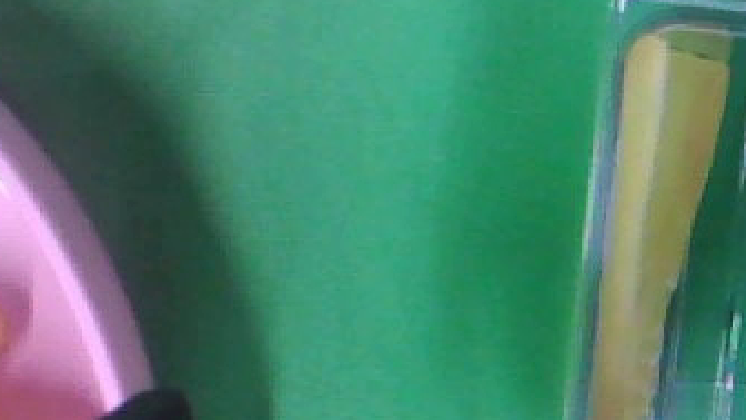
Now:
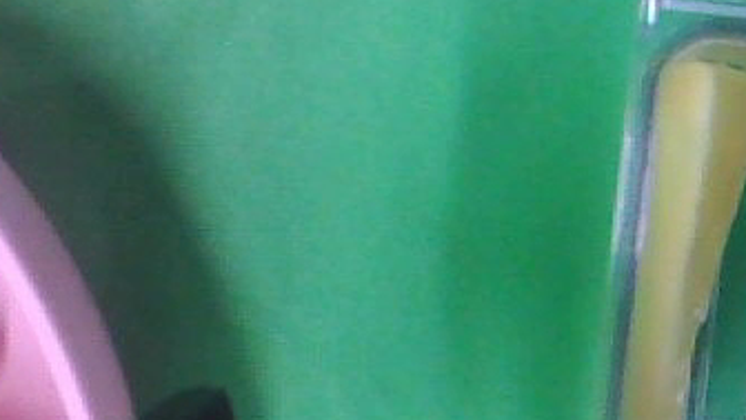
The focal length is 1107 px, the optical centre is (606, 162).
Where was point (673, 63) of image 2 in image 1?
[641, 50]
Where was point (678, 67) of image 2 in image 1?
[646, 54]
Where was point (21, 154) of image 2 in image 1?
[45, 136]
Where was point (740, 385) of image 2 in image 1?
[708, 349]
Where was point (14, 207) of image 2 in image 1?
[45, 181]
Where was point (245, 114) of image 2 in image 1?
[253, 100]
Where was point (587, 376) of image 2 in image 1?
[568, 341]
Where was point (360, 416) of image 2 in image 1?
[359, 379]
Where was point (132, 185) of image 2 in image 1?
[148, 165]
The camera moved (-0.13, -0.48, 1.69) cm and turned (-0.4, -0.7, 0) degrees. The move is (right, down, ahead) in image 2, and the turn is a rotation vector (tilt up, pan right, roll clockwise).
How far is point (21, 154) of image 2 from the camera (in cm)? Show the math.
Match in image 1: (45, 136)
Lens distortion: small
With the camera's turn undone = (45, 136) rotated by (0.4, 0.7, 0) degrees = (62, 128)
Shift in x = 62 - 21 = 41 px
Pixels from centre = 62 - 606 = -544 px
Depth = (focal length * move right - pixels from centre * move ahead) / shift = (1107 * (-0.13) - (-544) * 1.69) / 41 = (-143.91 - (-919.36)) / 41 = 775.45 / 41 = 18.9 cm
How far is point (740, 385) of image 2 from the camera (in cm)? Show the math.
Match in image 1: (708, 349)
Lens distortion: small
With the camera's turn undone = (708, 349) rotated by (0.4, 0.7, 0) degrees = (722, 341)
Shift in y = 341 - 385 = -44 px
Pixels from centre = 341 - 162 = 179 px
Depth = (focal length * move down - pixels from centre * move ahead) / shift = (1107 * (-0.48) - 179 * 1.69) / (-44) = (-531.36 - 302.51) / (-44) = -833.87 / (-44) = 19.0 cm
